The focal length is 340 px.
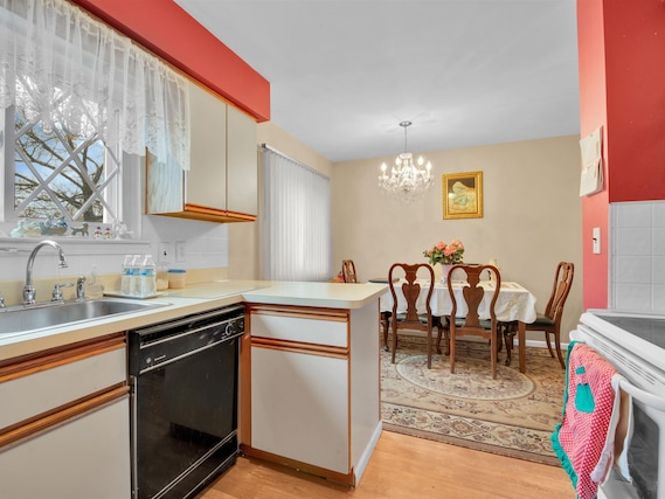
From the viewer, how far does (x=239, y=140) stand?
2293 millimetres

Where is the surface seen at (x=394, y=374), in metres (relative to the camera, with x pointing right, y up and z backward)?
(0.54, -1.10, -2.99)

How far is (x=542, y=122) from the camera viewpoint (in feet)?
11.7

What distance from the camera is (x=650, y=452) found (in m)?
0.87

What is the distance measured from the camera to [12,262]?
51.8 inches

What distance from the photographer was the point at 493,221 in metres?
4.22

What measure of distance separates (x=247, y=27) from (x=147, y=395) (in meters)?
2.04

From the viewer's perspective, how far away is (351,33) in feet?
6.84

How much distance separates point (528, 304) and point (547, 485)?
1.66 meters

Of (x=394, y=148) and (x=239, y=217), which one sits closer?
(x=239, y=217)

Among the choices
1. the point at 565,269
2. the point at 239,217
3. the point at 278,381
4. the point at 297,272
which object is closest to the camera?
the point at 278,381

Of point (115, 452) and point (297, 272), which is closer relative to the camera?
point (115, 452)

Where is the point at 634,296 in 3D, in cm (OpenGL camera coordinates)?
(127, -20, -149)

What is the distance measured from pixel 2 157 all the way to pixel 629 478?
251 centimetres

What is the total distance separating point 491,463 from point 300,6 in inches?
104

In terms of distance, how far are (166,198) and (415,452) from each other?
1.99 metres

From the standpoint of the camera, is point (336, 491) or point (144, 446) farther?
point (336, 491)

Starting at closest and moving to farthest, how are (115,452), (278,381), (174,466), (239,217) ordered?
(115,452)
(174,466)
(278,381)
(239,217)

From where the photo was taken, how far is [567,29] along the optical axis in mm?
2120

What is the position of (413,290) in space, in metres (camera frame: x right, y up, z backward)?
(0.75, -0.39, -3.20)

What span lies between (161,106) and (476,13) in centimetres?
182

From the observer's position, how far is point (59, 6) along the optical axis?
130cm

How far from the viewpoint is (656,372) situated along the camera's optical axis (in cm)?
88
